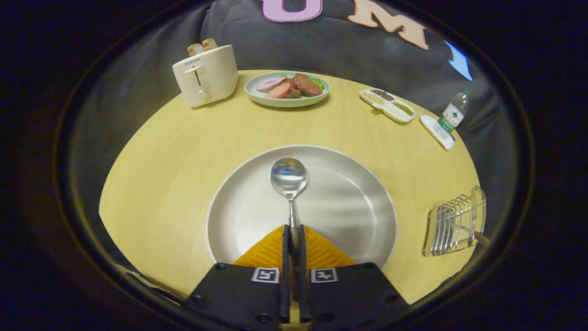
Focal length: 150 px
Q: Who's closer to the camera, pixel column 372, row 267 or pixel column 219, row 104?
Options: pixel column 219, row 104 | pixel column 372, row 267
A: pixel column 372, row 267
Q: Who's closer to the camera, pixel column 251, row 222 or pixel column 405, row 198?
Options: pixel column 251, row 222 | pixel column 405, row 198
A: pixel column 251, row 222
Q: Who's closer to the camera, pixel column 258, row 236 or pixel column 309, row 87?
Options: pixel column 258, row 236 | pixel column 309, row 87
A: pixel column 258, row 236
